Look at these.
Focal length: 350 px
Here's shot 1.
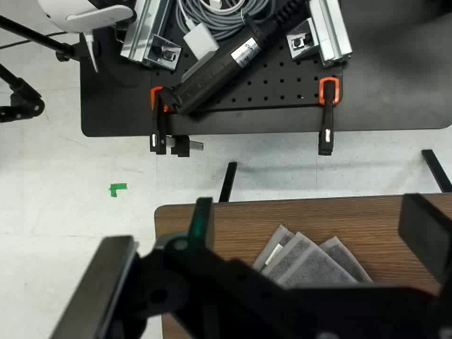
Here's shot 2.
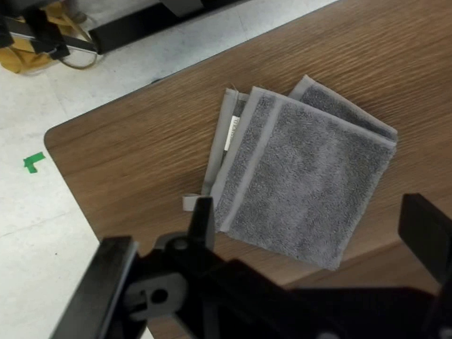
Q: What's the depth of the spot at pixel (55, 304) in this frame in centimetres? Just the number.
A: 133.7
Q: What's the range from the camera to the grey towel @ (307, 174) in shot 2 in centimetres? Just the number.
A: 35.9
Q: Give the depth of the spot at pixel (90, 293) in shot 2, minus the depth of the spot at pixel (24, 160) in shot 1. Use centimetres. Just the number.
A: -150.5
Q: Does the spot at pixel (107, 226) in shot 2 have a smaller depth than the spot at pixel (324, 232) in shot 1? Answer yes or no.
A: Yes.
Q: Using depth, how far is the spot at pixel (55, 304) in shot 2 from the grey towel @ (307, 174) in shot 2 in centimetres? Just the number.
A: 131.2
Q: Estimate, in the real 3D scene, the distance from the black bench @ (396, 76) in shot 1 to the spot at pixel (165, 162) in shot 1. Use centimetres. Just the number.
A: 102.9
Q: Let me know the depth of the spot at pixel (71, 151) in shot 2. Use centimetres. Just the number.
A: 41.5
